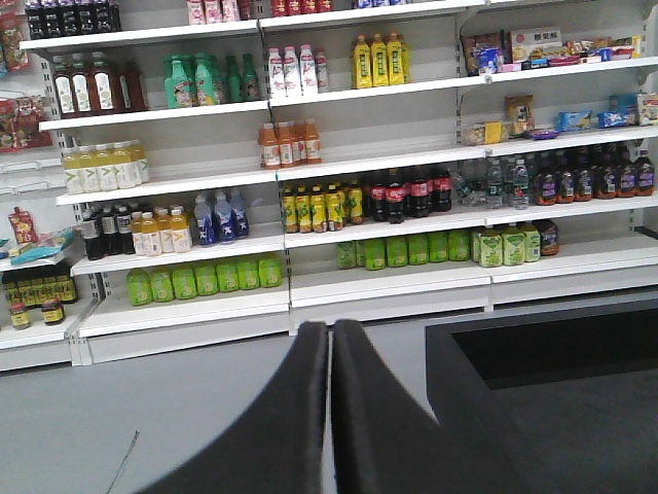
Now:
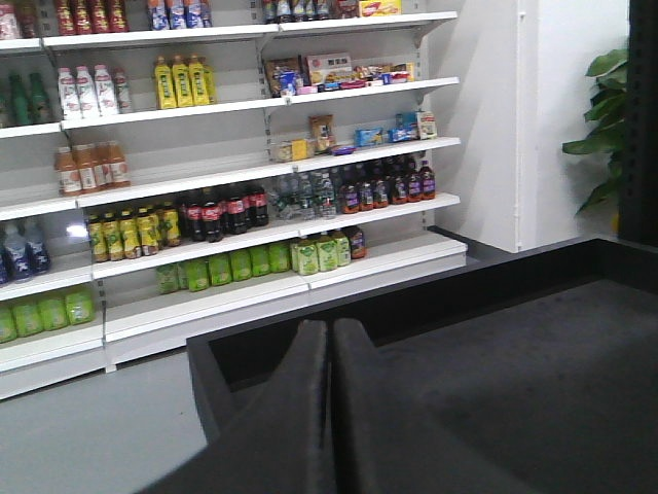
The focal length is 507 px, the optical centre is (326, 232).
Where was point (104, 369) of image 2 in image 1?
[288, 332]
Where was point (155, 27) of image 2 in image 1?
[359, 5]
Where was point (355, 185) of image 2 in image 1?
[554, 174]
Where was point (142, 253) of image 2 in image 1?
[328, 228]
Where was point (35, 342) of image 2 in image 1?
[232, 298]
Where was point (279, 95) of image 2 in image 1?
[476, 73]
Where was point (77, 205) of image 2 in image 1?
[277, 178]
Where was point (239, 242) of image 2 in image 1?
[419, 226]
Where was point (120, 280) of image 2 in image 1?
[304, 251]
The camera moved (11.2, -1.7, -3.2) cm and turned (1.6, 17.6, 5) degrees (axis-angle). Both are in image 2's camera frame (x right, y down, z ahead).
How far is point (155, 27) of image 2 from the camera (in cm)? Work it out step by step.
Same point in image 1: (359, 5)
Lens distortion: small
Without the rotation = (359, 5) rotated by (-1.6, -17.6, -5) degrees = (181, 19)
Disparity in x = 181 - 155 = 26 px
Pixels from centre = 181 - 326 = -145 px
Depth = (focal length × move right - pixels from centre × move ahead) / disparity = (507 × 11.2 - (-145) × (-3.2)) / 26 = (5678.4 - 464) / 26 = 5214.4 / 26 = 200.6 cm
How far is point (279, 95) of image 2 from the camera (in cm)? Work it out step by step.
Same point in image 1: (476, 73)
Lens distortion: small
Without the rotation = (476, 73) rotated by (-1.6, -17.6, -5) degrees = (303, 89)
Disparity in x = 303 - 279 = 24 px
Pixels from centre = 303 - 326 = -23 px
Depth = (focal length × move right - pixels from centre × move ahead) / disparity = (507 × 11.2 - (-23) × (-3.2)) / 24 = (5678.4 - 73.6) / 24 = 5604.8 / 24 = 233.5 cm
